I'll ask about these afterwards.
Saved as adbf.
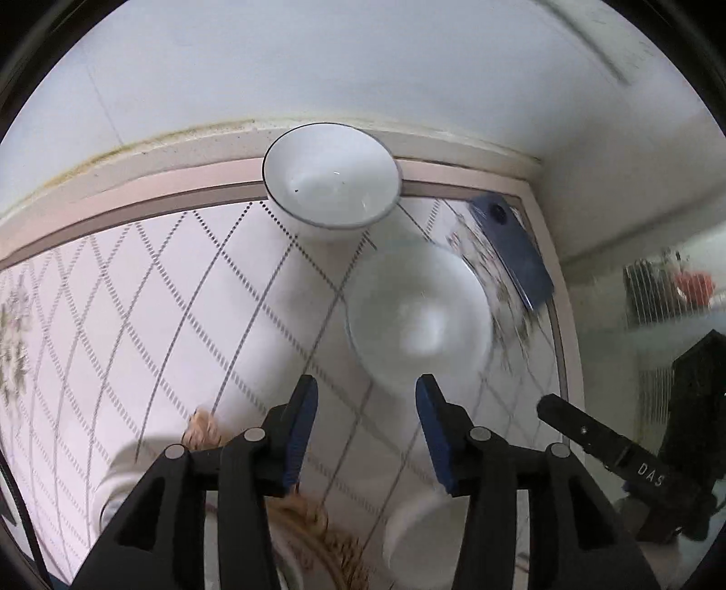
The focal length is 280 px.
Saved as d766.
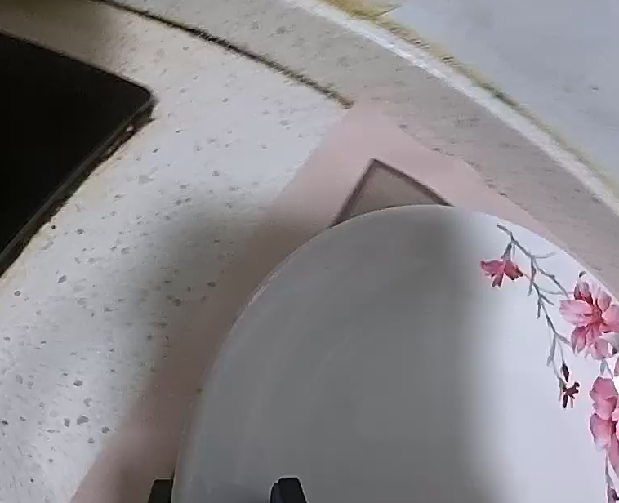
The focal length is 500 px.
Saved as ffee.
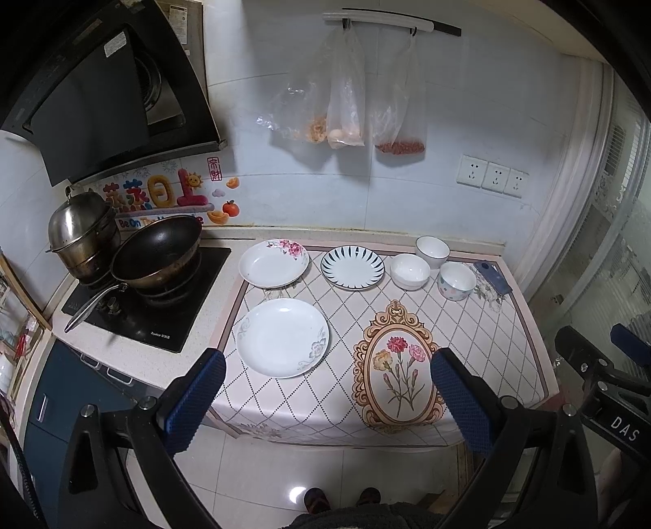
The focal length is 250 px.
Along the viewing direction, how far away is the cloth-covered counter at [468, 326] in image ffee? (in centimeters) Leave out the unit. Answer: 56.0
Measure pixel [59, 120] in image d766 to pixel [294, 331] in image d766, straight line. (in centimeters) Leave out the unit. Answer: 14.2
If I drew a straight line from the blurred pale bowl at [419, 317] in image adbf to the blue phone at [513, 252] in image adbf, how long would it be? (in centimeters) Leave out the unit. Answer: 17.9
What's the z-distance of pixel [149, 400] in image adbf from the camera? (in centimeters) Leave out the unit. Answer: 17.5
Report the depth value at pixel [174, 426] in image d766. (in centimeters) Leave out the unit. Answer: 14.8
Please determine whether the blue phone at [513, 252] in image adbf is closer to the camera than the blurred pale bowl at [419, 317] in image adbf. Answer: No
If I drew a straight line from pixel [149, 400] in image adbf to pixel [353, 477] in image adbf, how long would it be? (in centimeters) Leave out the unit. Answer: 18.9
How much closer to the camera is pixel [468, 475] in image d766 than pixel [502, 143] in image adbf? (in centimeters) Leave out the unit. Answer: 14.0
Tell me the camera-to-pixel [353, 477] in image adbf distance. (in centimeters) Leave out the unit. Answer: 20.9
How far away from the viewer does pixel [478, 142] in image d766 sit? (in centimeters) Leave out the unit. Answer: 23.6
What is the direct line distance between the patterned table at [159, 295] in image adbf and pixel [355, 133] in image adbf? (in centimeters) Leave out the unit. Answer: 22.7
